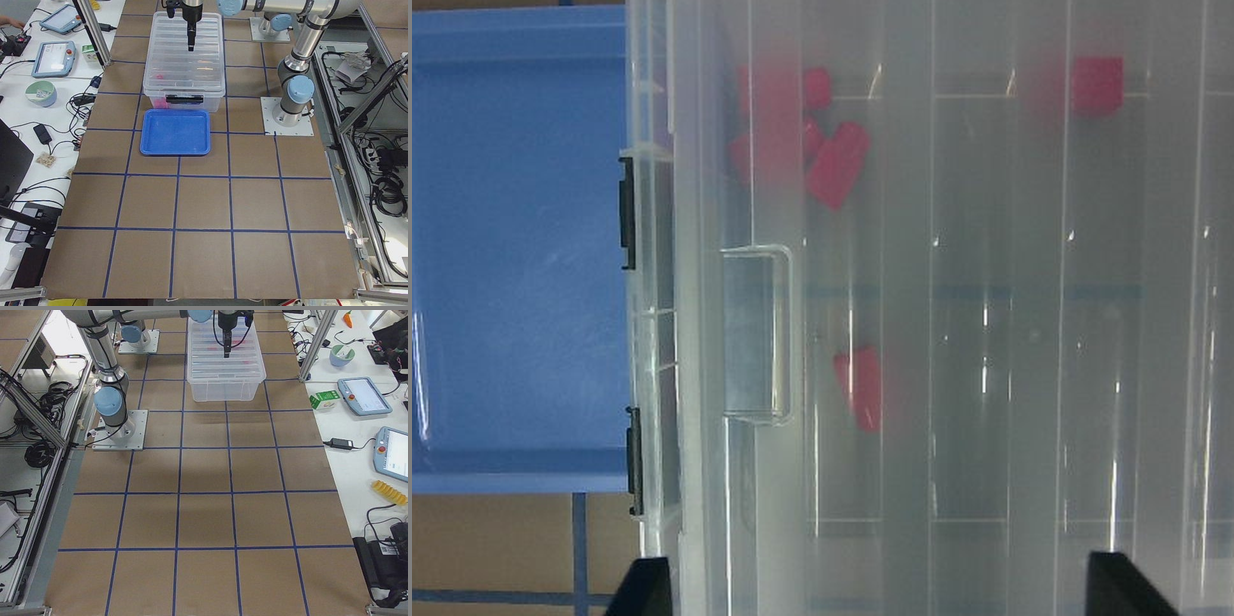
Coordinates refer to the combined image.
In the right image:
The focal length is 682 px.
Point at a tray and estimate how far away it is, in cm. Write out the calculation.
Position in the image: (496, 265)
Opposite edges: (484, 10), (490, 492)
Span in the image = √((490 - 484)² + (492 - 10)²) = 482 px
Physical span ≈ 33.1 cm
Depth = focal length · physical span / span in the image = 682 · 33.1 / 482 = 46.8 cm
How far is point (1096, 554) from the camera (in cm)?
14.2
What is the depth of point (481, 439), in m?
0.506
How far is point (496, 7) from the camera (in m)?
0.477
